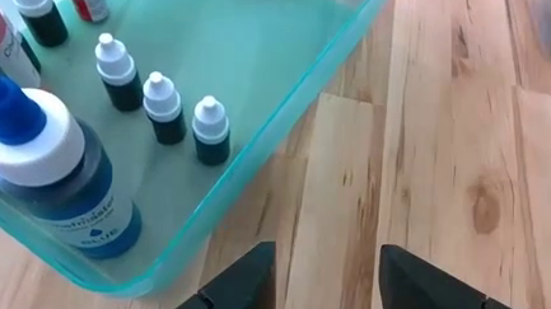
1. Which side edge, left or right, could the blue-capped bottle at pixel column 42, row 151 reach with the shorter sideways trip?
left
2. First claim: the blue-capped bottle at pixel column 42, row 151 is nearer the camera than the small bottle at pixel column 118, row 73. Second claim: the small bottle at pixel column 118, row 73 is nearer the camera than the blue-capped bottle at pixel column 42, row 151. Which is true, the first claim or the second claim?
the first claim
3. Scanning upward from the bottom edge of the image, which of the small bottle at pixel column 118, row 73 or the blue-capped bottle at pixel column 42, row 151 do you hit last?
the small bottle
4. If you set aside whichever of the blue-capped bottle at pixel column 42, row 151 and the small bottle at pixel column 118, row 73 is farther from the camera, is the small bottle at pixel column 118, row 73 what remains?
no
